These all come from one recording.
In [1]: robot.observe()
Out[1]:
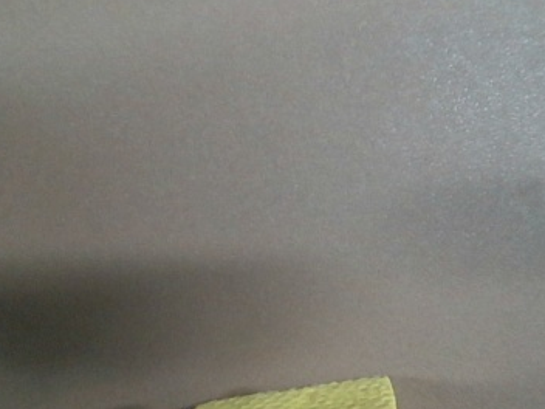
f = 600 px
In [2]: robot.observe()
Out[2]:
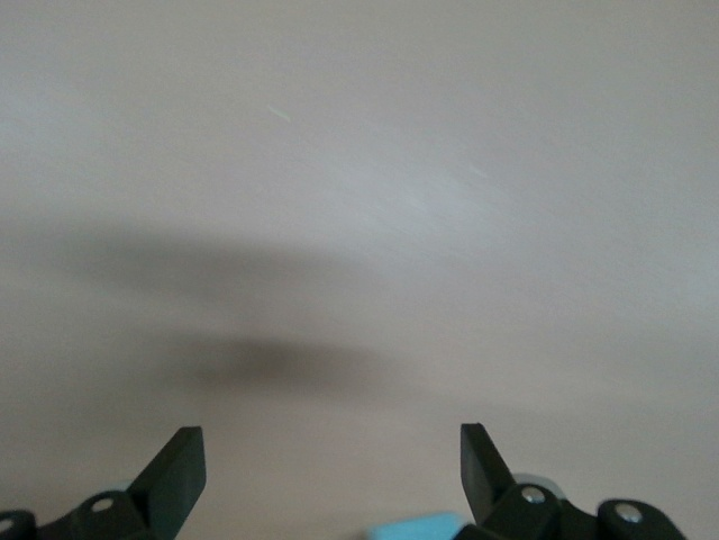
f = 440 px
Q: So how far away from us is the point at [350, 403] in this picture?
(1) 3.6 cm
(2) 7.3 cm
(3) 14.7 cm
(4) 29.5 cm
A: (4) 29.5 cm
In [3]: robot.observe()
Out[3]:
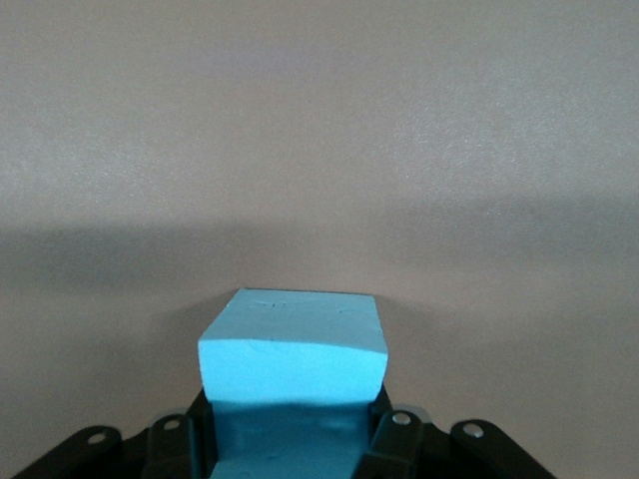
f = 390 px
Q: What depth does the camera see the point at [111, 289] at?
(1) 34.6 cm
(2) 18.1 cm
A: (2) 18.1 cm
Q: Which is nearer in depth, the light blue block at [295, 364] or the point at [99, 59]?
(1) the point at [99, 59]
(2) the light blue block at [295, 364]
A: (2) the light blue block at [295, 364]
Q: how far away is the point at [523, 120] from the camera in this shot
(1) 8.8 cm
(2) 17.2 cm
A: (2) 17.2 cm
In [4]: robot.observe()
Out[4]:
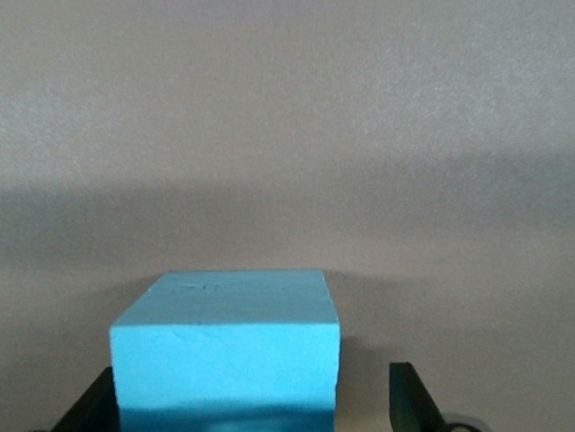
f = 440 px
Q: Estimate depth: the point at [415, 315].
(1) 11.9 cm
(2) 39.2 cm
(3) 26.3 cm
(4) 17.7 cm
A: (4) 17.7 cm
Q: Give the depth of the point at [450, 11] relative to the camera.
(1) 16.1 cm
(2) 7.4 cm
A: (1) 16.1 cm
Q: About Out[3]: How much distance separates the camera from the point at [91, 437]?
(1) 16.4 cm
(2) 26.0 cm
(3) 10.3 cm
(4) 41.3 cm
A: (3) 10.3 cm
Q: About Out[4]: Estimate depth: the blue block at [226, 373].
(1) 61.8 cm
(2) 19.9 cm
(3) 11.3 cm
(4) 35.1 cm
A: (3) 11.3 cm
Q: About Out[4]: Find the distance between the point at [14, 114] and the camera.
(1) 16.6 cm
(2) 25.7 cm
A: (1) 16.6 cm
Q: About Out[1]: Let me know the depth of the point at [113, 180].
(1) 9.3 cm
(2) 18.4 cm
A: (2) 18.4 cm
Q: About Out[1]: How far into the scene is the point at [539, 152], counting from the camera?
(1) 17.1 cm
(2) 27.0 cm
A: (1) 17.1 cm
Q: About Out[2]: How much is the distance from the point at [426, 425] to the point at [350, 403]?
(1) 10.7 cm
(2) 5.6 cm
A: (2) 5.6 cm
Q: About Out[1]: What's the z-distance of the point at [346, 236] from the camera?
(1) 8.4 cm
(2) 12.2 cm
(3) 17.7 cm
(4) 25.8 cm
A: (3) 17.7 cm
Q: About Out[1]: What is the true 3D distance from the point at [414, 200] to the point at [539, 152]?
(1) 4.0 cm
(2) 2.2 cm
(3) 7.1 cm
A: (1) 4.0 cm
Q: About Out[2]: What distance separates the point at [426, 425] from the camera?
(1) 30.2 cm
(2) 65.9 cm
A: (1) 30.2 cm
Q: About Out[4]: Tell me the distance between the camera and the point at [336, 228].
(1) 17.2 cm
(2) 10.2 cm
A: (1) 17.2 cm
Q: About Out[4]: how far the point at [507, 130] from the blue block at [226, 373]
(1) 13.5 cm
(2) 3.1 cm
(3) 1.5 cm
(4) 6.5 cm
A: (1) 13.5 cm
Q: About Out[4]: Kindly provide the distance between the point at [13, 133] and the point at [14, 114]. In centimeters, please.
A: 0.7 cm.
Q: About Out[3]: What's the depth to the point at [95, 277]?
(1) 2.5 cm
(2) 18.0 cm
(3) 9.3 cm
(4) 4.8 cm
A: (2) 18.0 cm
